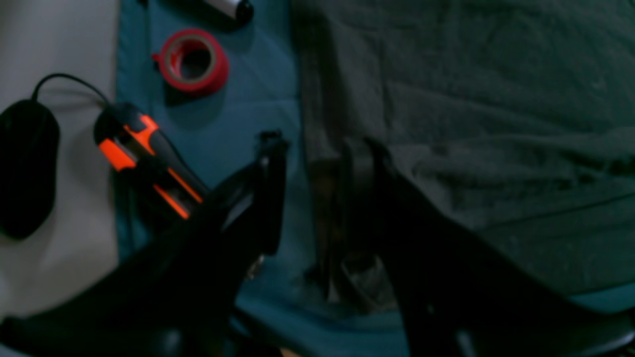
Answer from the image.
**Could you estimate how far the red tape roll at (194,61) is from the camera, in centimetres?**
21.2 centimetres

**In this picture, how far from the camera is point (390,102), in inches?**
8.0 inches

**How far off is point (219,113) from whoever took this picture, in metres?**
0.210 metres

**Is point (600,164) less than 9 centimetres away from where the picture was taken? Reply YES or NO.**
NO

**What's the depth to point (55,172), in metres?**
0.214 metres

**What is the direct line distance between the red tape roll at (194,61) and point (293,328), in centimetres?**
21.6 centimetres

